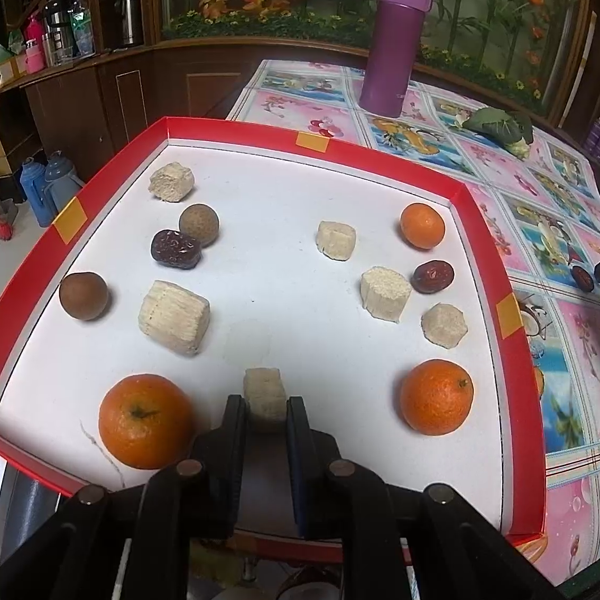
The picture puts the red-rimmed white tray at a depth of 0.126 m.
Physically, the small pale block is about 0.024 m in length.
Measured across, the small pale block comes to 0.015 m.
